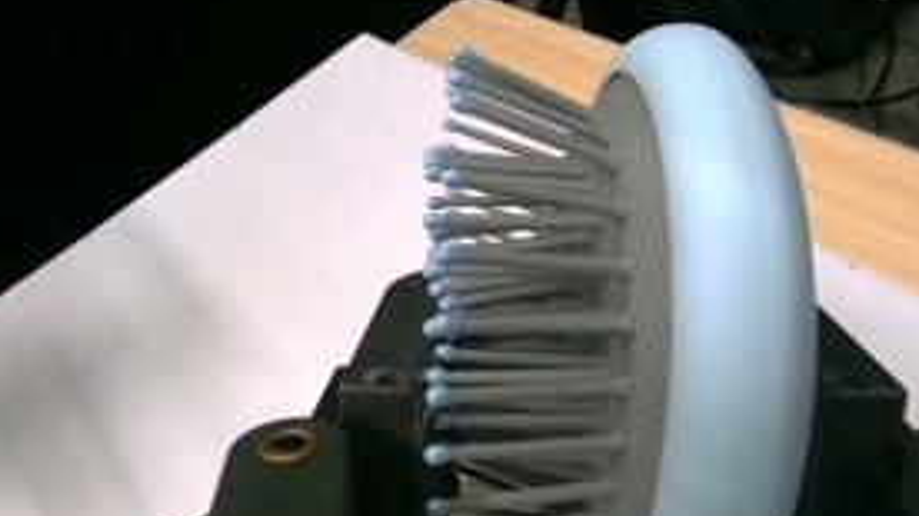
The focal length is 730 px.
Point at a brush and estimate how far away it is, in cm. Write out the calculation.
Position in the image: (620, 327)
Edge pixels: (426, 337), (812, 340)
Size in the image = √((812 - 426)² + (340 - 337)²) = 386 px
True size ≈ 4.1 cm
Distance = focal length × true size / size in the image = 730 × 4.1 / 386 = 7.8 cm
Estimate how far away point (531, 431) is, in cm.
8.0
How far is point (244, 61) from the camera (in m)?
1.080
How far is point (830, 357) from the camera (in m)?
0.080
